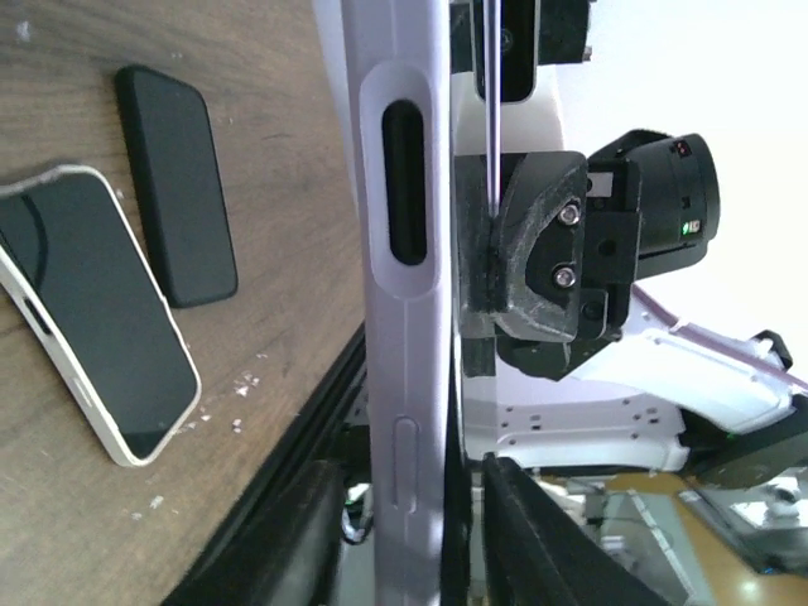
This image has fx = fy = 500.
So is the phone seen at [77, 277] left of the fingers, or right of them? left
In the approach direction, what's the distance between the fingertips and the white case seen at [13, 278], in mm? 123
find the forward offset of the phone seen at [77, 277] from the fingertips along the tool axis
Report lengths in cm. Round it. 15
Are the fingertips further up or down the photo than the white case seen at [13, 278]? Down.
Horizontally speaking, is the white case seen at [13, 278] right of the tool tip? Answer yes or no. No.
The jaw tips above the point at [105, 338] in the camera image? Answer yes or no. No.
